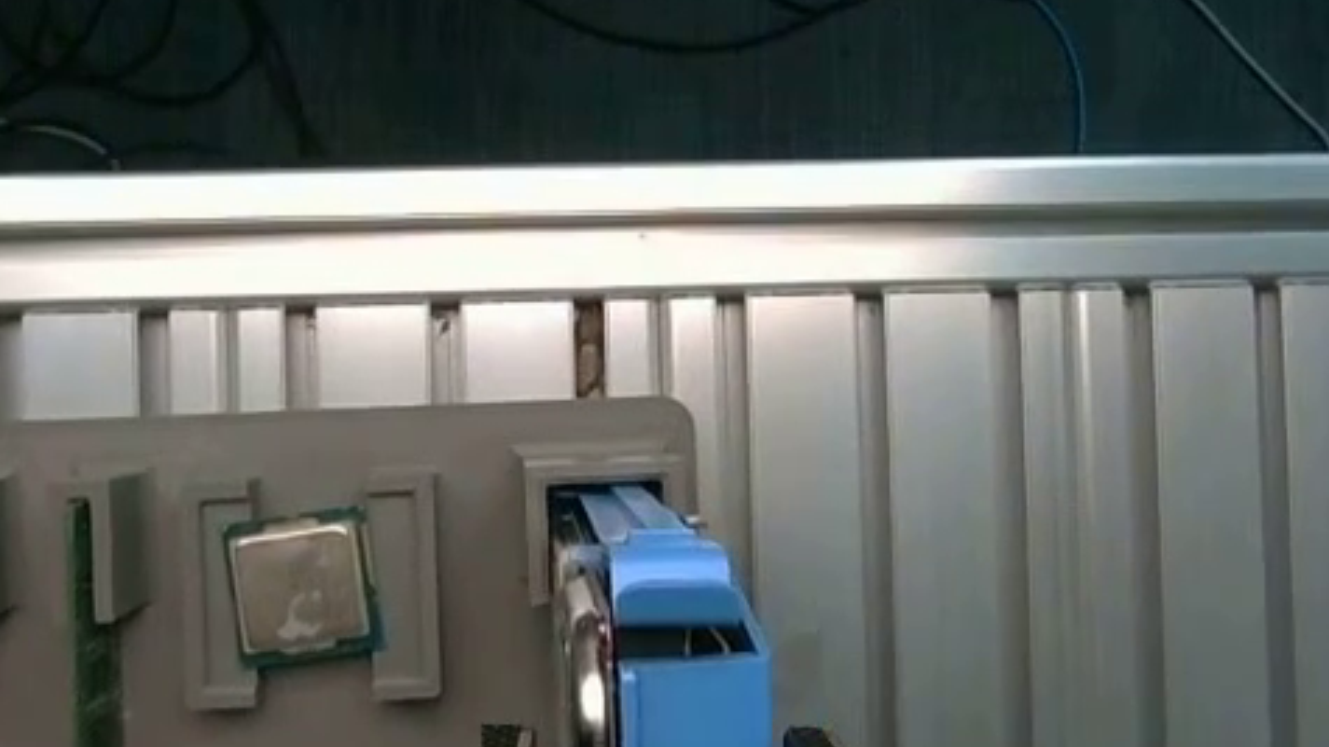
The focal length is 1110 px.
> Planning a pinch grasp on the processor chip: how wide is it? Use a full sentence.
From the image, the width of the processor chip is estimated at 3.4 centimeters.
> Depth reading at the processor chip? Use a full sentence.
The picture puts the processor chip at a depth of 28.3 centimeters.
